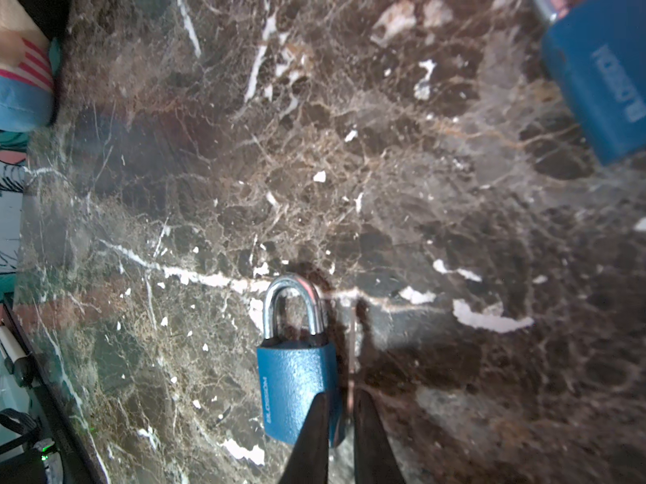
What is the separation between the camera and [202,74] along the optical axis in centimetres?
16.7

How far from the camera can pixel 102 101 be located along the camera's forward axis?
0.814ft

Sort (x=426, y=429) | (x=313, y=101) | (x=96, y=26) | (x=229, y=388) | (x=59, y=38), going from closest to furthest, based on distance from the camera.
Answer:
(x=426, y=429) < (x=313, y=101) < (x=229, y=388) < (x=96, y=26) < (x=59, y=38)

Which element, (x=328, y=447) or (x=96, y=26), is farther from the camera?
(x=96, y=26)

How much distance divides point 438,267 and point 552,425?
0.166ft

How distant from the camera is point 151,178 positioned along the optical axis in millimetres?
198

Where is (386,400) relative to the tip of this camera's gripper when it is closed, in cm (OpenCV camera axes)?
(1.9, 0.1, 0.5)

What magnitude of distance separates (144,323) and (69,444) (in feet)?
0.611

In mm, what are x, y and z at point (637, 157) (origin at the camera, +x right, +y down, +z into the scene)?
(78, -20, 64)

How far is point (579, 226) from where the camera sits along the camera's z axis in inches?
2.72

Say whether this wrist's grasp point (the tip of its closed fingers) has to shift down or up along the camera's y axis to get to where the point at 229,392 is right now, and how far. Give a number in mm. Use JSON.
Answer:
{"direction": "down", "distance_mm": 23}

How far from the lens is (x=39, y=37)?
291 mm

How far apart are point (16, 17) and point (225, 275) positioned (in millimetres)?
327

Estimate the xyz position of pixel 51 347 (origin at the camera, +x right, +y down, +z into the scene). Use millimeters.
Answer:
(-301, 109, 317)

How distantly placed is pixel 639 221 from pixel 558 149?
25mm

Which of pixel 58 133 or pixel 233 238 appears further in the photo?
pixel 58 133

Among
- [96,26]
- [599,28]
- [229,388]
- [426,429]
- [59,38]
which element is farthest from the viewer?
[59,38]

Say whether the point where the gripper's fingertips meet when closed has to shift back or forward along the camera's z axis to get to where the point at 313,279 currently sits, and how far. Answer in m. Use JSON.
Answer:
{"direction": "forward", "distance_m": 0.025}

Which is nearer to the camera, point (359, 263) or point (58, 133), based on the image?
point (359, 263)

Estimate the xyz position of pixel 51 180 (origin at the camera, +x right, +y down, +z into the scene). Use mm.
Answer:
(-300, -64, 323)

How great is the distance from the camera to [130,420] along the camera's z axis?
0.688ft

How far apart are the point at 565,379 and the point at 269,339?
102mm

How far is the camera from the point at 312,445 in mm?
66

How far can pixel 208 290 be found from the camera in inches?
6.27

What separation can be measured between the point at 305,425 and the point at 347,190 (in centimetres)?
7.7

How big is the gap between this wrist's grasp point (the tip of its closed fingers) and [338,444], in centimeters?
2.3

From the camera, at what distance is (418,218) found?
0.306 feet
